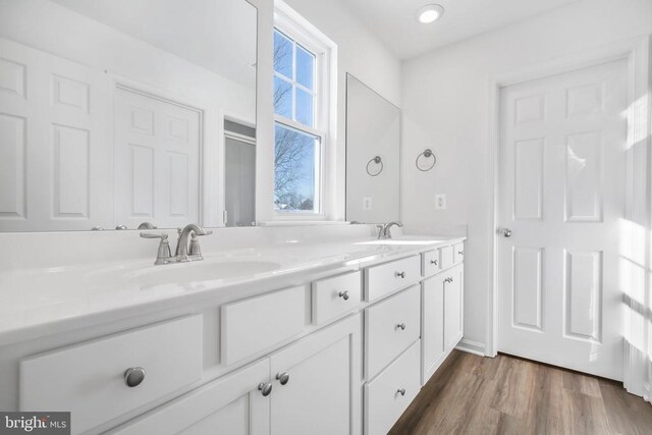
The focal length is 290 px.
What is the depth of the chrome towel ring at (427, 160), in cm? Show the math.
Edge pixels: (426, 148), (426, 172)
Real span ≈ 20.0 cm
Span in the image = 172 − 148 = 24 px
Depth = focal length × real span ÷ span in the image = 290 × 20.0 ÷ 24 = 241.7 cm
